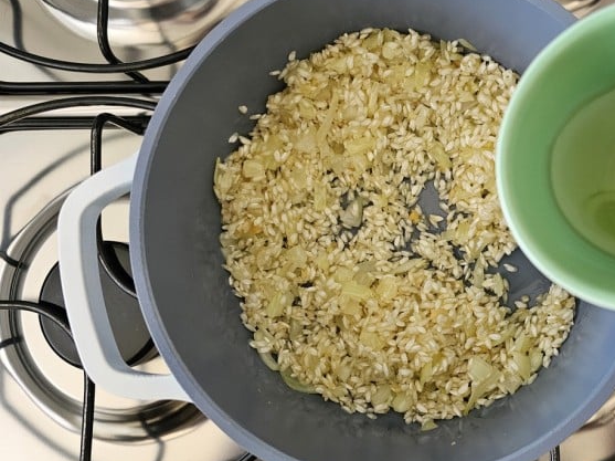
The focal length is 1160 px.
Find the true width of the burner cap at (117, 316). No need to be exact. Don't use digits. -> two inches
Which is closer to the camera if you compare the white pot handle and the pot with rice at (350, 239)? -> the white pot handle
